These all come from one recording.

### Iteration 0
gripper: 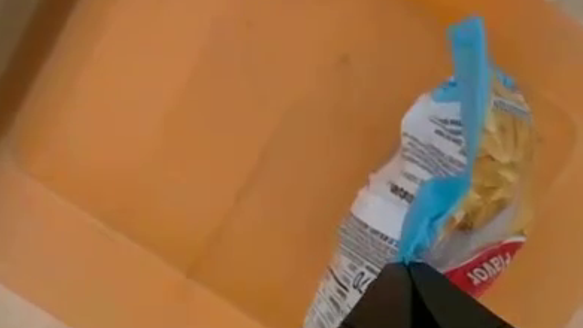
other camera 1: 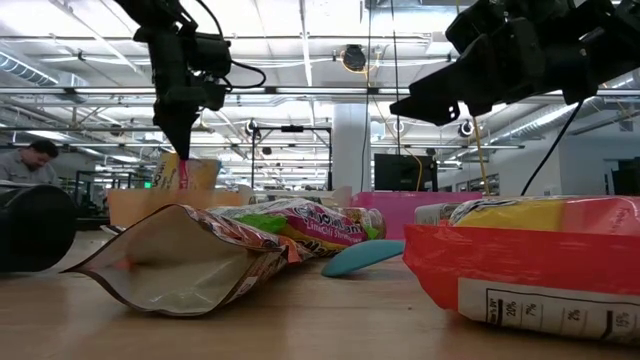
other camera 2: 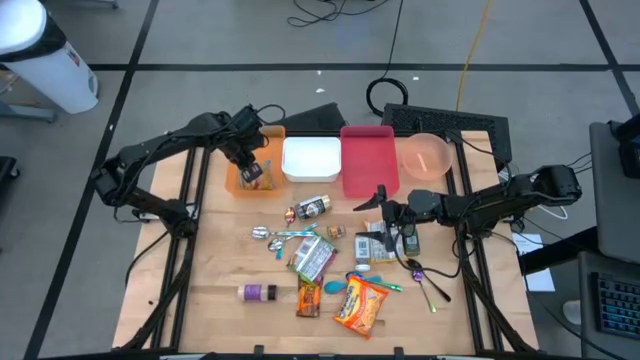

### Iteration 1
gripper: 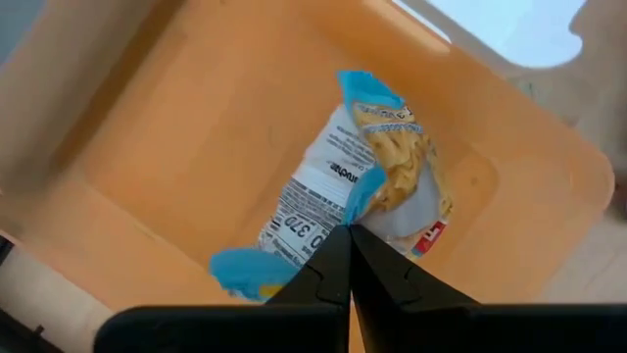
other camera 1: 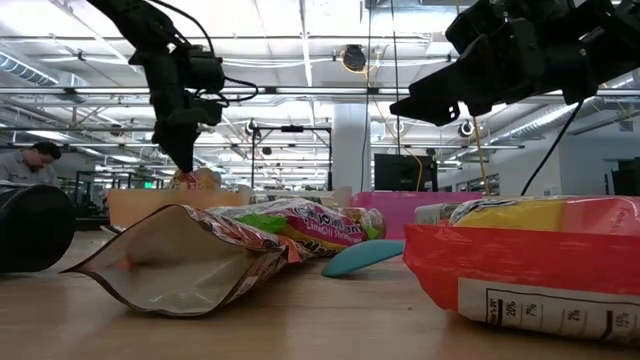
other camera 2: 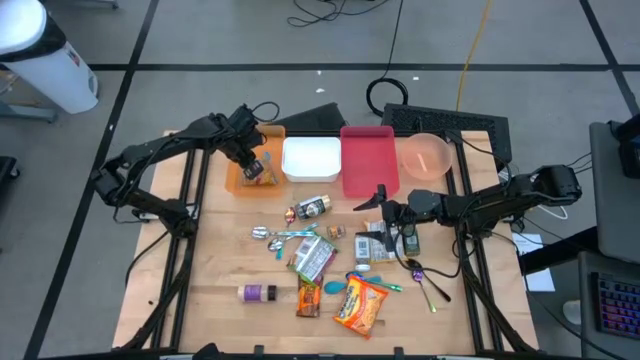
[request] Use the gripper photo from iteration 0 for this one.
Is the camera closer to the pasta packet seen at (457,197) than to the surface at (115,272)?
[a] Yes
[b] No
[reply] [a]
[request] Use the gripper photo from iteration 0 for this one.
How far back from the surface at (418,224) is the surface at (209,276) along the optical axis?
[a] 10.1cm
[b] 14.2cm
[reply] [b]
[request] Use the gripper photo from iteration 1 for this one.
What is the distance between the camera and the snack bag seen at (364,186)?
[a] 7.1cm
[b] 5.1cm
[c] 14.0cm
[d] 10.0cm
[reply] [d]
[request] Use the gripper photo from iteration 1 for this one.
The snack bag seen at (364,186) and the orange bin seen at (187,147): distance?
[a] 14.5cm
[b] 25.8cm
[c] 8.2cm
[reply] [a]
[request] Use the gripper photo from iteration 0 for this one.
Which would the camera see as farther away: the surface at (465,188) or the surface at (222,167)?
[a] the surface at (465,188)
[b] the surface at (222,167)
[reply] [b]
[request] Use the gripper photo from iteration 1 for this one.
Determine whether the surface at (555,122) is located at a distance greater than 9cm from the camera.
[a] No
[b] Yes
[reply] [b]
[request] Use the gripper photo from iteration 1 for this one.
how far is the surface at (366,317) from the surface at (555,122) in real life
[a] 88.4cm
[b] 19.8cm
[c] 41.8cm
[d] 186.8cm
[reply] [b]
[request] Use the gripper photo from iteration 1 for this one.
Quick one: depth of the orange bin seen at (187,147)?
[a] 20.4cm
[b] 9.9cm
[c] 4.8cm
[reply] [a]
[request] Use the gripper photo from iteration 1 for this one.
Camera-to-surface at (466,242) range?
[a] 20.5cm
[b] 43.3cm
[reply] [a]
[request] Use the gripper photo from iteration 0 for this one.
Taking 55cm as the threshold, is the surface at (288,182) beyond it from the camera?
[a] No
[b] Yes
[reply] [a]
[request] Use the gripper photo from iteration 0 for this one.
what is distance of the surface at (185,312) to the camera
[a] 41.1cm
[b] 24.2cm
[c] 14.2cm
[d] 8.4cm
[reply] [b]
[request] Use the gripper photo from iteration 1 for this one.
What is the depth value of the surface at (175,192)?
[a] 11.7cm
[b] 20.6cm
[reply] [b]
